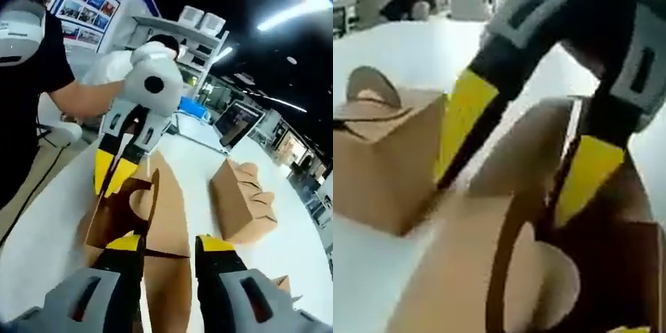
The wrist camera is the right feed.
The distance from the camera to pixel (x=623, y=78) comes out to 16 cm.
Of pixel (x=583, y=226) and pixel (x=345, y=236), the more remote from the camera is pixel (x=345, y=236).
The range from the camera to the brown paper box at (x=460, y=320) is 12 cm.
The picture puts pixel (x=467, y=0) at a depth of 428 cm.
